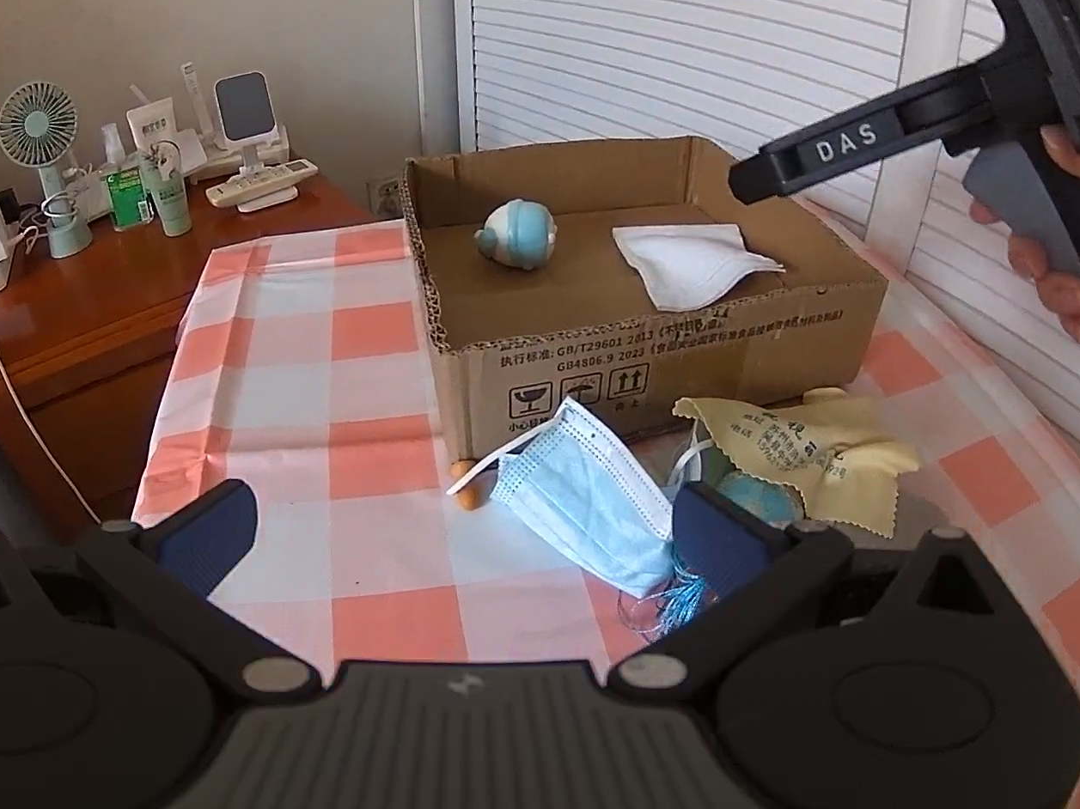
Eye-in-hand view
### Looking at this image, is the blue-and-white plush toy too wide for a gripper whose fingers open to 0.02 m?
Yes

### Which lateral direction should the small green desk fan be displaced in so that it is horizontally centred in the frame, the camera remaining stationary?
Right

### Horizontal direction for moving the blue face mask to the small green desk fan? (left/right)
Left

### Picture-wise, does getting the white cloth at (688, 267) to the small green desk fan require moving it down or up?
Up

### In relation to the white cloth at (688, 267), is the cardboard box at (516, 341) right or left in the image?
Left

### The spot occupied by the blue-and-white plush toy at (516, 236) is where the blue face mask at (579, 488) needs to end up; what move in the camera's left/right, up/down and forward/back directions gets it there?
Left 0.016 m, up 0.129 m and forward 0.142 m

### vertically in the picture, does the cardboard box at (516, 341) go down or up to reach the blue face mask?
Down

